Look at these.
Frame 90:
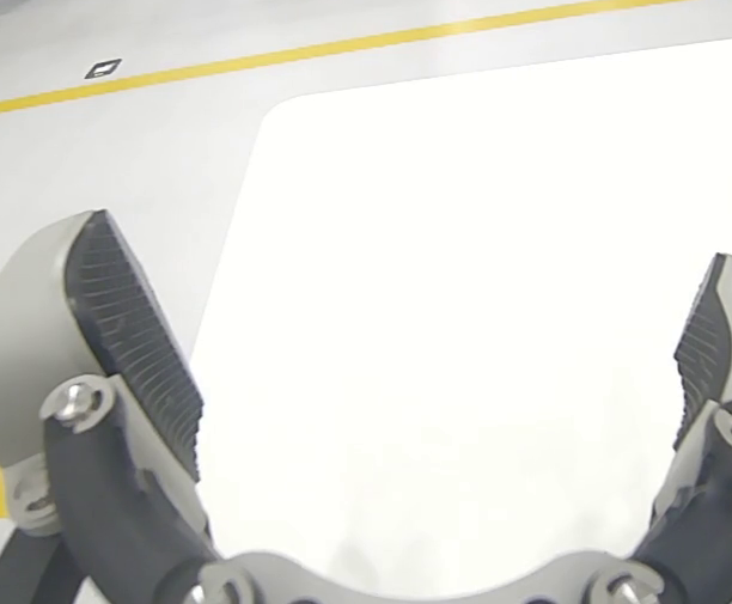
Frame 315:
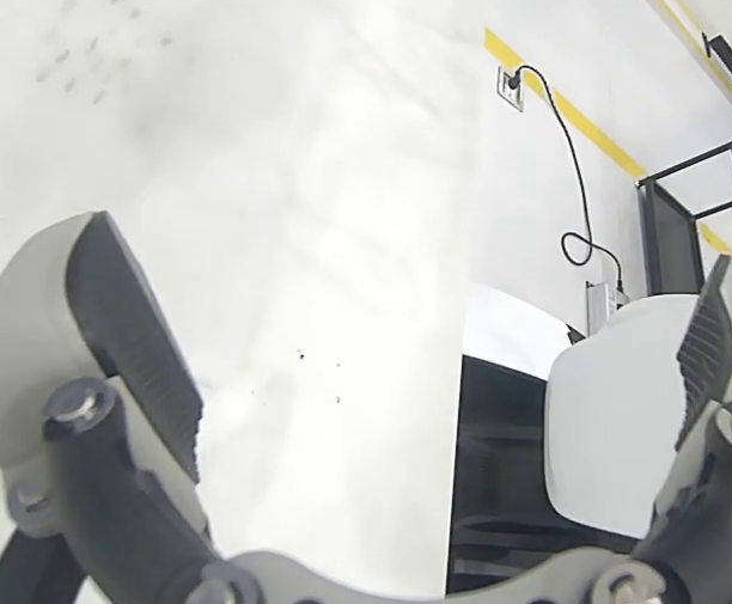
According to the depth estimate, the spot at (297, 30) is 0.3 metres from the camera.
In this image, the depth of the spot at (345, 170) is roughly 0.3 metres.
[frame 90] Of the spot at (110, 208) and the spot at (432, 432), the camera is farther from the spot at (110, 208).
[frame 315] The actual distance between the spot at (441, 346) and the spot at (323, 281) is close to 0.1 metres.
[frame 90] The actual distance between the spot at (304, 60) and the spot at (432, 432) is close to 2.1 metres.
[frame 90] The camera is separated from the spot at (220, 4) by 2.6 metres.
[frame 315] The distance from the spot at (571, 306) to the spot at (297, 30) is 1.6 metres.
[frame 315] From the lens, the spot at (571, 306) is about 1.8 metres away.
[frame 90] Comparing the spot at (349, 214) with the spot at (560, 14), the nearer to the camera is the spot at (349, 214).
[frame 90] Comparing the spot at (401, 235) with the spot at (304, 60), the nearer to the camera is the spot at (401, 235).
